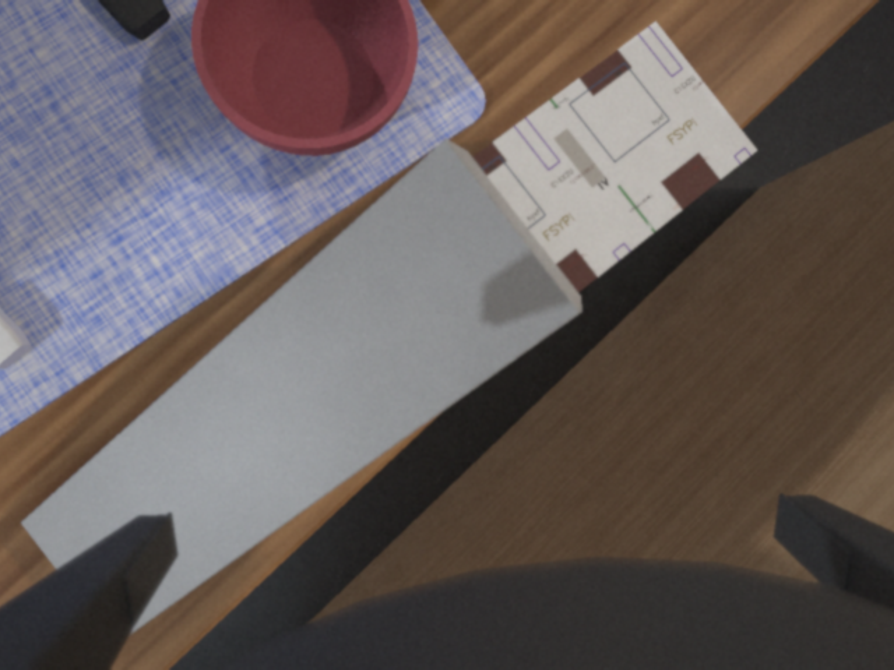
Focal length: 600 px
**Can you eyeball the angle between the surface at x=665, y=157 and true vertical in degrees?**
90

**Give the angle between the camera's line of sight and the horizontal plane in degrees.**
81

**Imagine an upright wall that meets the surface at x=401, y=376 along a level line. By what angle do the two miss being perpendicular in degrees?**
25

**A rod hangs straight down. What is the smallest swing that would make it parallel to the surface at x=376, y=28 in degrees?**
37

